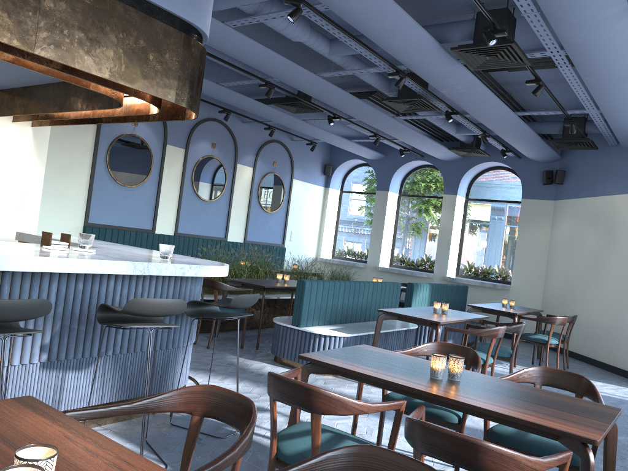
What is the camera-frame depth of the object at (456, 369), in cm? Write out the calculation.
Edges: (457, 355), (453, 380)
Real size parallel to the image plane ≈ 13.1 cm
Apparent size = √((457 − 453)² + (380 − 355)²) = 25 px
Focal length ≈ 540 px
Distance = focal length × real size / apparent size = 540 × 13.1 / 25 = 283.0 cm
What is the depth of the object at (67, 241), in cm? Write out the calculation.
Edges: (41, 240), (92, 243)
Real size parallel to the image plane ≈ 34.3 cm
Apparent size = √((92 − 41)² + (243 − 240)²) = 51 px
Distance = focal length × real size / apparent size = 540 × 34.3 / 51 = 363.2 cm
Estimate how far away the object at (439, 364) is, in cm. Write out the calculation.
Edges: (439, 353), (435, 378)
Real size parallel to the image plane ≈ 12.9 cm
Apparent size = √((439 − 435)² + (378 − 353)²) = 25 px
Distance = focal length × real size / apparent size = 540 × 12.9 / 25 = 278.6 cm
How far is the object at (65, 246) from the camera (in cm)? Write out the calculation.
Edges: (42, 246), (95, 250)
Real size parallel to the image plane ≈ 35.6 cm
Apparent size = √((95 − 42)² + (250 − 246)²) = 53 px
Distance = focal length × real size / apparent size = 540 × 35.6 / 53 = 362.7 cm
